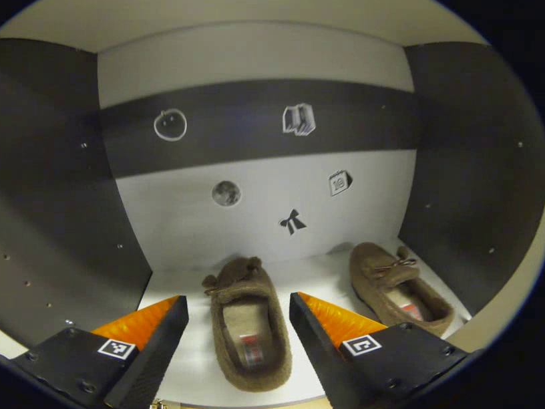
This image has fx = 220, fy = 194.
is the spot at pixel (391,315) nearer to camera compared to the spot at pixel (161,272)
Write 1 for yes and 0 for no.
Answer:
1
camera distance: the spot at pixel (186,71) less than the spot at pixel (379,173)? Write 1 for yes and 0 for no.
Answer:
1
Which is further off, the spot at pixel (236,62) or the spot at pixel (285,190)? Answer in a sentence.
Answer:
From the camera's viewpoint, the farther of the spot at pixel (236,62) and the spot at pixel (285,190) is the spot at pixel (285,190).
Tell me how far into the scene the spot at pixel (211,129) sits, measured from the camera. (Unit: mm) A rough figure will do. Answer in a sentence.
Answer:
The z-distance from the camera to the spot at pixel (211,129) is 242mm.
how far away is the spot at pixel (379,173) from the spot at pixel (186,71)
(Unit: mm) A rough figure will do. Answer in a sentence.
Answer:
Going straight from the spot at pixel (186,71) to the spot at pixel (379,173) covers 330mm.
